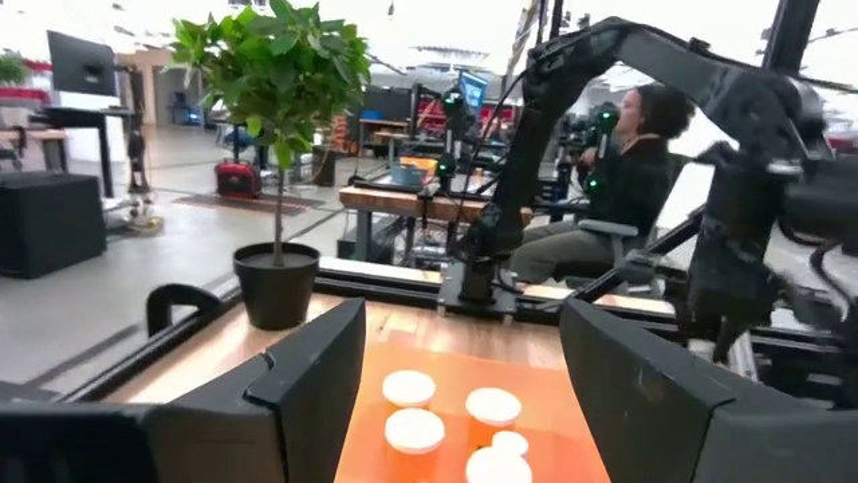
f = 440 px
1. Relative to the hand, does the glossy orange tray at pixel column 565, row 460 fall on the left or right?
Right, that's it.
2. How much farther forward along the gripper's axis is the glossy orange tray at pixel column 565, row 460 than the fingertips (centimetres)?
The glossy orange tray at pixel column 565, row 460: 22.5 cm.
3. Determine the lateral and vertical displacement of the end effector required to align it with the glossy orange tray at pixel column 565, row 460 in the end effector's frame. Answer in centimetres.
The gripper should go 11.8 cm right and 28.4 cm down.
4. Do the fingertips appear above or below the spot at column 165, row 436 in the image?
The fingertips appear above the spot at column 165, row 436 in the image.
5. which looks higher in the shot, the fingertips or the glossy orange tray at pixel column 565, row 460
The fingertips are higher in the shot.
